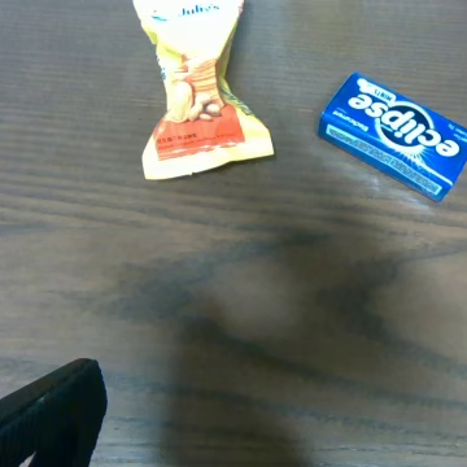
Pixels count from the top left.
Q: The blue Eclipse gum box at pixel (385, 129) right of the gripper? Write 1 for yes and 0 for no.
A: 1
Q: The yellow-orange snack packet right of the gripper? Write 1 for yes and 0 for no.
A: 0
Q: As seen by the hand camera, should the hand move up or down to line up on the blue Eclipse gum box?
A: up
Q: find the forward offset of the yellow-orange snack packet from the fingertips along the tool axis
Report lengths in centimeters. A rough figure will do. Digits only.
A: 14
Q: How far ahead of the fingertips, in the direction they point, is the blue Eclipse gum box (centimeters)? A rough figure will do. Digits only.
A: 15
